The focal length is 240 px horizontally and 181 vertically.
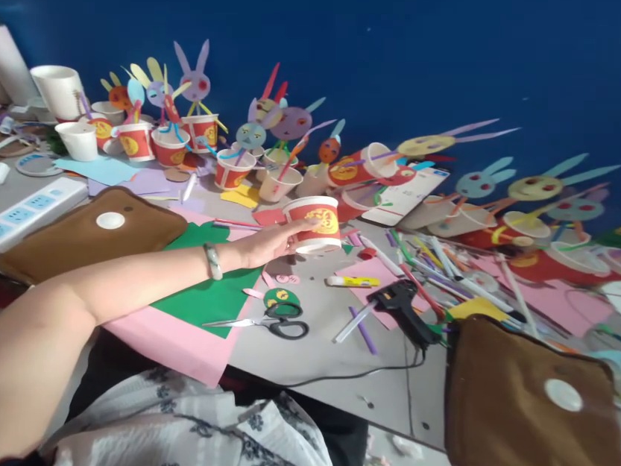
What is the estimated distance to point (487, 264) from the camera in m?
0.64

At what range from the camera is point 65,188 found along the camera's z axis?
0.884 ft

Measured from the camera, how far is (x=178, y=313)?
0.901ft

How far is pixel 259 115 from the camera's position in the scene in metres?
0.40

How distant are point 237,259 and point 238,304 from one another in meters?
0.09

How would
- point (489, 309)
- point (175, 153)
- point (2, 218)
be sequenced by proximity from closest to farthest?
point (2, 218) → point (175, 153) → point (489, 309)

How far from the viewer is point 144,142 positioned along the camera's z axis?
37.1cm

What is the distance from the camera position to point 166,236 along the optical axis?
32.3cm

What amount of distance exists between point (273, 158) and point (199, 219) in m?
0.23

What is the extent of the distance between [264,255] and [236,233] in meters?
0.11

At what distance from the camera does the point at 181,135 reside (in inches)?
15.77

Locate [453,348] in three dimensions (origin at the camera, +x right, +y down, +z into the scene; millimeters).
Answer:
(182, 218, 449)

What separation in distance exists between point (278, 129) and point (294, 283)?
352mm

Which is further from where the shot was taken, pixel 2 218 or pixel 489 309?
pixel 489 309

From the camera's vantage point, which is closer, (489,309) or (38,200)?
(38,200)

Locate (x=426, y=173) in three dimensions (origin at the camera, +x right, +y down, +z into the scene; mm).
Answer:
(184, -138, 544)

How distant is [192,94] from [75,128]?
0.23 meters

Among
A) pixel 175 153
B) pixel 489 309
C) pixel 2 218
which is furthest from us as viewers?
pixel 489 309

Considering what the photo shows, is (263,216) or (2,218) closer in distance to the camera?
(2,218)

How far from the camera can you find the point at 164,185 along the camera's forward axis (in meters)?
0.40

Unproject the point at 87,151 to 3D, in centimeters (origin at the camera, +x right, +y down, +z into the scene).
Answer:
(-40.3, -21.3, 33.3)

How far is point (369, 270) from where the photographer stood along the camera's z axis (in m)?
0.49

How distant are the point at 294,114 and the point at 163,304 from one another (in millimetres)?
444
